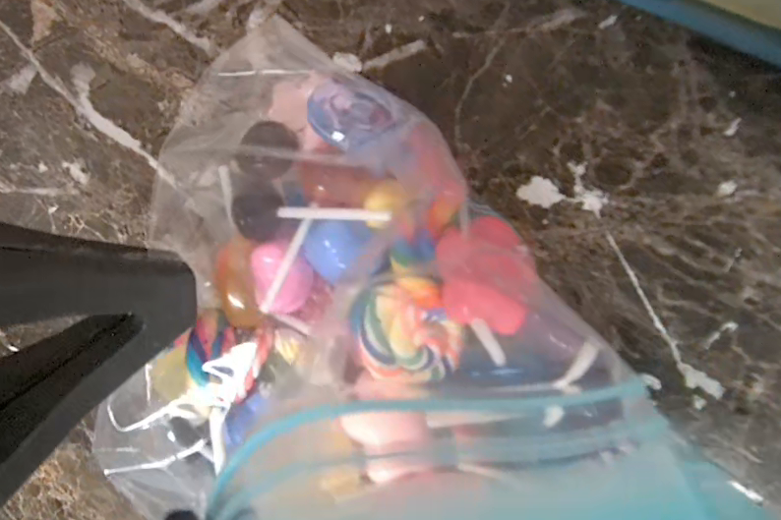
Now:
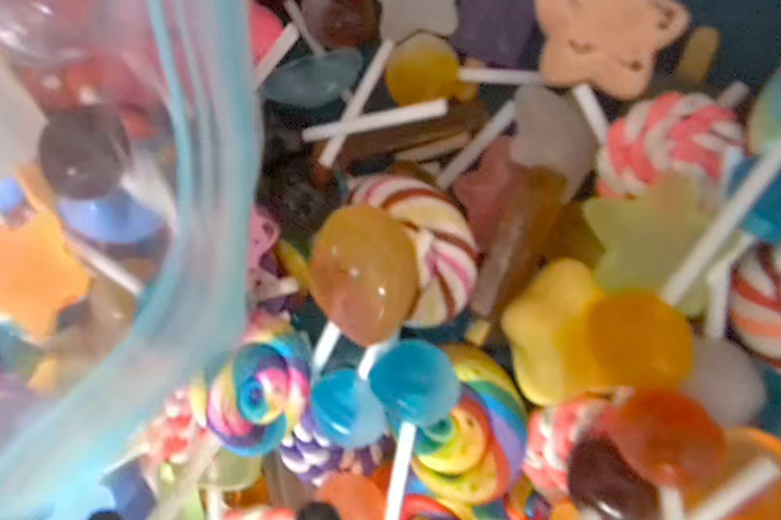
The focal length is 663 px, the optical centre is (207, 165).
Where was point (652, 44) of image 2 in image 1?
out of view
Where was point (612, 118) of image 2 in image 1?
out of view
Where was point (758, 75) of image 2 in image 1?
out of view
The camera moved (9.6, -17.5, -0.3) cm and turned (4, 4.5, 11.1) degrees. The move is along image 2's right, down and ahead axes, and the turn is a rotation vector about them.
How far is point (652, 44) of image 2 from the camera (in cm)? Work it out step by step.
Match in image 1: out of view, so can't triangulate
Depth ≈ 11.3 cm
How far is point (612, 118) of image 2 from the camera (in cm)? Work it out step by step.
Match in image 1: out of view, so can't triangulate
Depth ≈ 12.1 cm
